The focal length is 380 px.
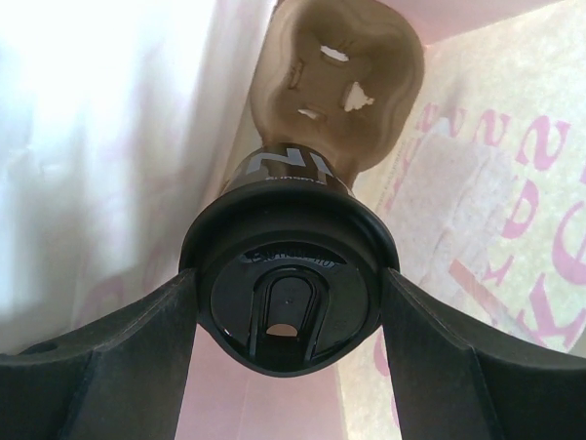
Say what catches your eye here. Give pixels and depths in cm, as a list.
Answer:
- pulp carrier (337, 76): 20.3 cm
- takeout coffee (286, 300): 14.4 cm

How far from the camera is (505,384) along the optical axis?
56 mm

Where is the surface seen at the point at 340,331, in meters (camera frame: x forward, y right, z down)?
(0.149, 0.019, 0.043)

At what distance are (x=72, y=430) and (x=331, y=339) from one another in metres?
0.104

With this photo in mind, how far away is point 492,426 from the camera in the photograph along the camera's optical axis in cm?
6.1

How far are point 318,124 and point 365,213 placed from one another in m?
0.089

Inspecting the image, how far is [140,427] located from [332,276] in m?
0.076

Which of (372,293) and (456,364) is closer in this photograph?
(456,364)

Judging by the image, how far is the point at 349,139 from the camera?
0.210 m

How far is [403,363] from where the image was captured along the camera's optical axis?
0.353 feet

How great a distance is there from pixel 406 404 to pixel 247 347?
6.9 cm

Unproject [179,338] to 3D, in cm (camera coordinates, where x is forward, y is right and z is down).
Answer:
(11.1, -3.3, 3.4)

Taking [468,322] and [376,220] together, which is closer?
[468,322]

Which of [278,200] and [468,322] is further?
[278,200]

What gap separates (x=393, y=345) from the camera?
0.387 ft

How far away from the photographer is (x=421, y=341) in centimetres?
9.3

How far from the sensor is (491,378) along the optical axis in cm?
6.0

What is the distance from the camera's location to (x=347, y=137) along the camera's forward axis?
21.0cm
